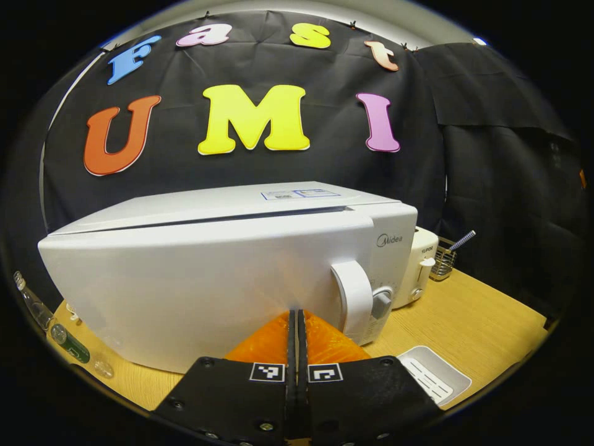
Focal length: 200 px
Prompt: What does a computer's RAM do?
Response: RAM temporarily holds the data and programs a computer is using.

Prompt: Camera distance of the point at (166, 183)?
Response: around 48.5 cm

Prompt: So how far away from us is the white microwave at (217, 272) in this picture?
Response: around 11.6 cm

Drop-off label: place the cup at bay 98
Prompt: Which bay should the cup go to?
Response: The cup should go to bay 98.

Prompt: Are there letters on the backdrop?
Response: Yes, there are colourful letters on the backdrop.

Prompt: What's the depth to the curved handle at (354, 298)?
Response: around 12.2 cm

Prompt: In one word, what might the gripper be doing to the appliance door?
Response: Opening

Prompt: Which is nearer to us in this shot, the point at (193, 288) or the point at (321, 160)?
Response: the point at (193, 288)

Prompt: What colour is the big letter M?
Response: Bright yellow

